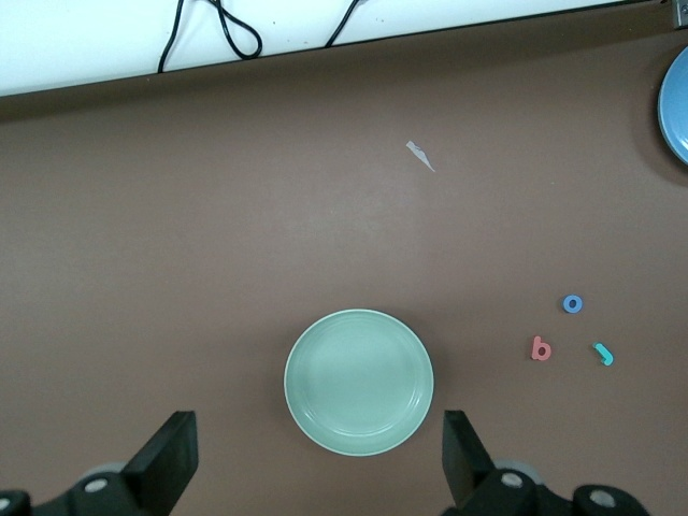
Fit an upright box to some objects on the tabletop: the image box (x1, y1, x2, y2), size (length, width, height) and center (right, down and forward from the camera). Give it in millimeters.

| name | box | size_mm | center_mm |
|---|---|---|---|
| green plate | [284, 310, 433, 456] | [194, 189, 20] | [20, 168, 564] |

